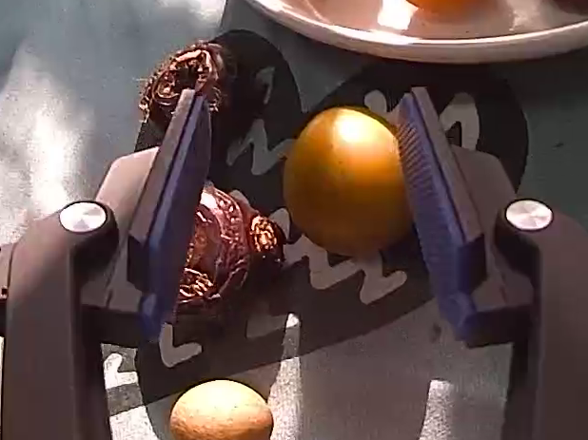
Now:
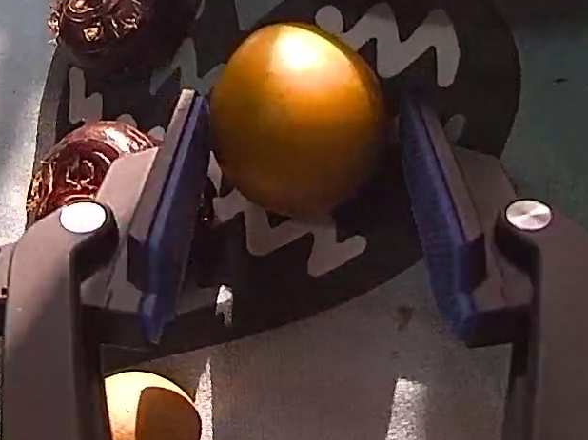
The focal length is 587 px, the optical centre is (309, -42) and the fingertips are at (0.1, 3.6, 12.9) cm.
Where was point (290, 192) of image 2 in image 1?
[345, 235]
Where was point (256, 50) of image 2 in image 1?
[318, 128]
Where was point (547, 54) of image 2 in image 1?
[550, 124]
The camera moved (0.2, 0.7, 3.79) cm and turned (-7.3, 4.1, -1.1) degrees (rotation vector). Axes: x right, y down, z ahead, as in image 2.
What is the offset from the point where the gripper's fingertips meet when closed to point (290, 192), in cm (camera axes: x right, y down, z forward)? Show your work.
In image 1: (345, 235)
Lens distortion: too large to triangulate
Depth: about 11.0 cm
Right of the camera: about -0.4 cm
Down from the camera: about 4.7 cm
From the fingertips = (right, down, depth) - fingertips = (-0.4, 4.7, 11.0) - (0.1, 3.6, 12.9) = (-0.5, 1.1, -1.9) cm
Between the fingers? yes
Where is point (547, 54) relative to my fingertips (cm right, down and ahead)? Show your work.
In image 1: (550, 124)
Lens distortion: too large to triangulate
Depth: about 13.2 cm
Right of the camera: about 5.7 cm
Down from the camera: about 2.3 cm
From the fingertips = (right, down, depth) - fingertips = (5.7, 2.3, 13.2) - (0.1, 3.6, 12.9) = (5.6, -1.3, 0.3) cm
Between the fingers? no
